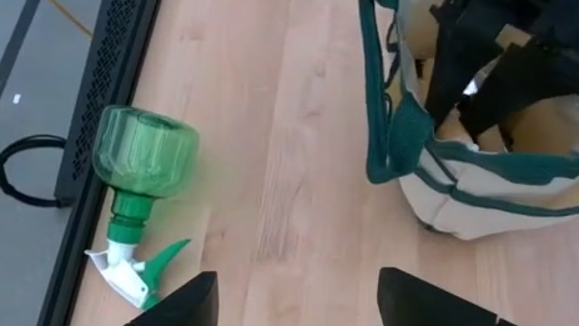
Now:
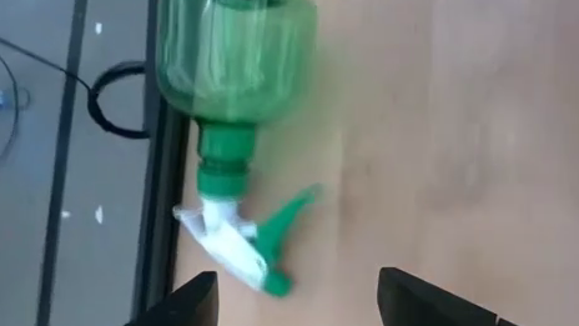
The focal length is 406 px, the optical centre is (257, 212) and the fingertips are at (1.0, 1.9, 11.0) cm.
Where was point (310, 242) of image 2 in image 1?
[180, 278]
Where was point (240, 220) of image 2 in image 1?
[133, 259]
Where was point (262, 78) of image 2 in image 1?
[161, 168]
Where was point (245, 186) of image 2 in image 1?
[140, 236]
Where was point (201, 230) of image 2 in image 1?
[104, 265]
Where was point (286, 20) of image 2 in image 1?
[181, 137]
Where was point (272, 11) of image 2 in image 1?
[172, 131]
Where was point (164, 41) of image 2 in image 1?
[101, 137]
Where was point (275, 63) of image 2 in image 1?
[171, 160]
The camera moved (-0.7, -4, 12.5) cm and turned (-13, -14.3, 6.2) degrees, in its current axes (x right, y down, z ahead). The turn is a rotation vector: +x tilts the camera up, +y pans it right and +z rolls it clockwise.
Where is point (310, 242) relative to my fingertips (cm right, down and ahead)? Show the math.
Match in image 1: (180, 278)
Lens distortion: small
With the camera's turn undone = (180, 278) rotated by (13, 14.3, -6.2) degrees = (285, 187)
Shift in y = 187 - 242 = -55 px
Pixels from centre = 187 - 212 = -25 px
Depth = (focal length · move down - pixels from centre · move ahead) / shift = (406 · (-4) - (-25) · 12.5) / (-55) = (-1624 - (-312.5)) / (-55) = -1311.5 / (-55) = 23.8 cm
Right of the camera = (x - centre x) · depth / focal length = (310 - 257) · 23.8 / 406 = 3.1 cm
Down from the camera = (y - centre y) · depth / focal length = (242 - 212) · 23.8 / 406 = 1.8 cm
Offset = (right, down, depth) - fingertips = (3.1, 1.8, 23.8) - (1.0, 1.9, 11.0) = (2.1, -0.1, 12.8) cm
Would closing now pinch that exact spot? no
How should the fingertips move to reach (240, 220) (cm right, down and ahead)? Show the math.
Match in image 1: (133, 259)
Lens distortion: small
With the camera's turn undone = (133, 259) rotated by (13, 14.3, -6.2) degrees = (239, 173)
Shift in y = 173 - 220 = -47 px
Pixels from centre = 173 - 212 = -39 px
Depth = (focal length · move down - pixels from centre · move ahead) / shift = (406 · (-4) - (-39) · 12.5) / (-47) = (-1624 - (-487.5)) / (-47) = -1136.5 / (-47) = 24.2 cm
Right of the camera = (x - centre x) · depth / focal length = (240 - 257) · 24.2 / 406 = -1.0 cm
Down from the camera = (y - centre y) · depth / focal length = (220 - 212) · 24.2 / 406 = 0.5 cm
Offset = (right, down, depth) - fingertips = (-1.0, 0.5, 24.2) - (1.0, 1.9, 11.0) = (-2.0, -1.4, 13.2) cm
Would closing now pinch that exact spot? no
